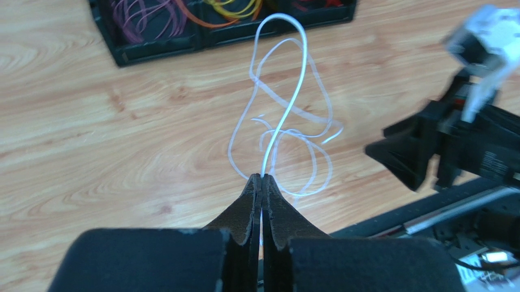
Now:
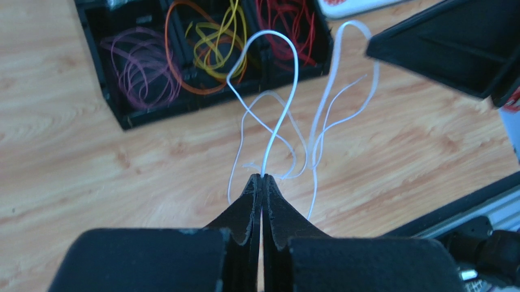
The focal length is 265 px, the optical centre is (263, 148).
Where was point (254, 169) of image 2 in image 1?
[263, 124]
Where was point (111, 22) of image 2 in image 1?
out of view
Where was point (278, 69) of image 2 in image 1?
[297, 10]
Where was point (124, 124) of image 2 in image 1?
[119, 59]
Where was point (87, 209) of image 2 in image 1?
[75, 154]
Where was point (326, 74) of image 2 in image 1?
[350, 21]
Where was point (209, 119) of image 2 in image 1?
[215, 63]
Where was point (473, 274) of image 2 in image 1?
[504, 257]
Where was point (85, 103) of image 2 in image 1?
[76, 35]
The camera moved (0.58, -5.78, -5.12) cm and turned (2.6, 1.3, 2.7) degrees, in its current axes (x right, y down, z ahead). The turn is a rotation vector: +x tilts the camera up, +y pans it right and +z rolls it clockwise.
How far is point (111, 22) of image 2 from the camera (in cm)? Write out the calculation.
Same point in image 1: out of view, so can't triangulate
Depth ≈ 40.3 cm
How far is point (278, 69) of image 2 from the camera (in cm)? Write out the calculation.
Same point in image 1: (297, 10)
Lens distortion: small
Corrected for the turn = (297, 10) rotated by (-2.6, -1.3, -2.7) degrees = (284, 24)
Parallax in y = 24 - 69 = -45 px
Pixels from centre = 24 - 148 = -124 px
Depth = (focal length * move down - pixels from centre * move ahead) / parallax = (265 * (-5.78) - (-124) * (-5.12)) / (-45) = (-1531.7 - 634.88) / (-45) = -2166.58 / (-45) = 48.1 cm
